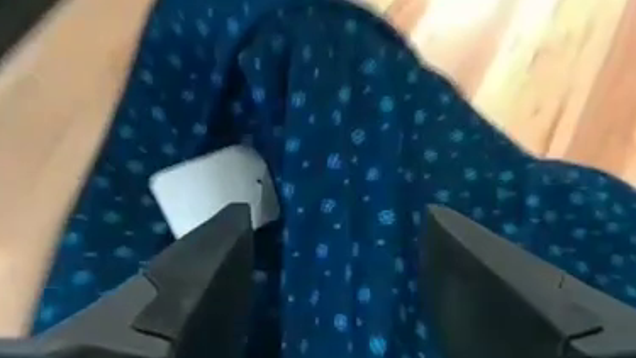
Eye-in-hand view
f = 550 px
camera depth of the point at (275, 65): 21.1 cm
the point at (167, 289) distance to camera: 6.9 cm
farther from lens, the point at (548, 46) or the point at (185, 73): The point at (548, 46)
camera depth of the point at (414, 267): 21.4 cm
the point at (372, 73) z distance from camera: 21.9 cm
lens-to-point at (197, 50) distance: 22.1 cm
distance the point at (548, 46) to the point at (414, 267): 17.0 cm
